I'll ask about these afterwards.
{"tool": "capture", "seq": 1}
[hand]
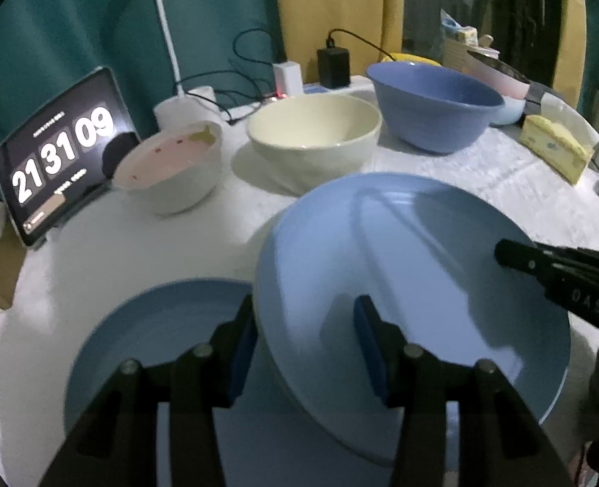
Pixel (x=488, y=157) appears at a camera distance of 247 millimeters.
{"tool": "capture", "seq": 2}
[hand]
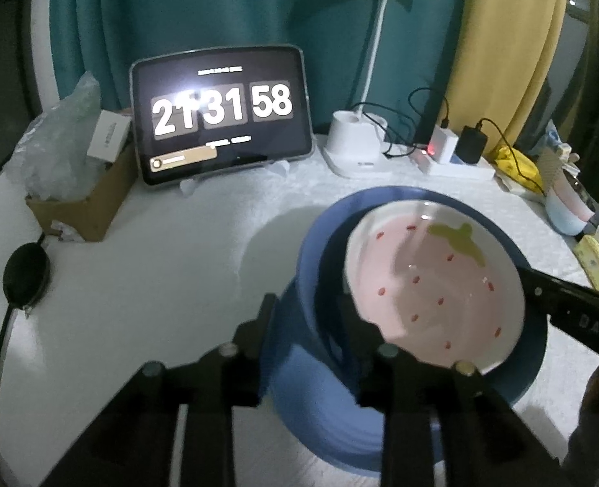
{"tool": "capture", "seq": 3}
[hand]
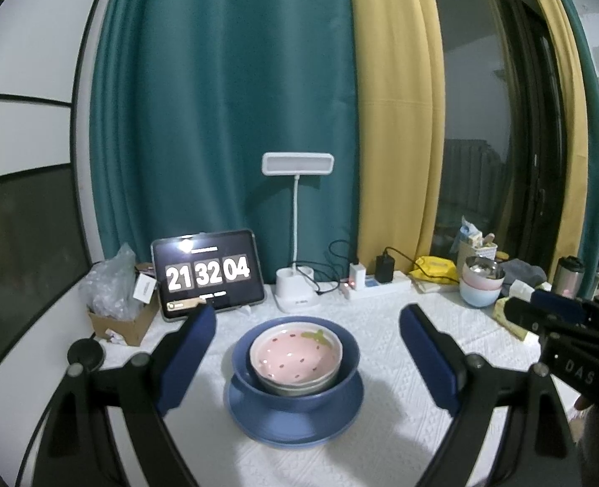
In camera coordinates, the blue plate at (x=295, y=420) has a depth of 298 millimeters.
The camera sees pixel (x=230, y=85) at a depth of 510 millimeters.
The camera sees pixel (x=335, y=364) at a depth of 288 millimeters.
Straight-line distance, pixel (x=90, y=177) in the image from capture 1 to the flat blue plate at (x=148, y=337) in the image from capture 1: 270 millimeters.
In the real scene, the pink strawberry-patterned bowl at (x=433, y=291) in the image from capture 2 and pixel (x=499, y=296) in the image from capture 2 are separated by 53 millimeters, point to point.
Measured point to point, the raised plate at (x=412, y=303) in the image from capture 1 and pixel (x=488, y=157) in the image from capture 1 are 252 millimeters apart.
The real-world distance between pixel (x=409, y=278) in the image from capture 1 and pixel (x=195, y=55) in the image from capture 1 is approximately 404 millimeters.
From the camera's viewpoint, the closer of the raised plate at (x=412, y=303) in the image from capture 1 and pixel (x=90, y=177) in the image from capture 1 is the raised plate at (x=412, y=303) in the image from capture 1.
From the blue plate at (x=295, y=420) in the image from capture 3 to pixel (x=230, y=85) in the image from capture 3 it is 675 millimeters.
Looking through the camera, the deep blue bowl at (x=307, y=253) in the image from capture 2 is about 134 millimeters away.
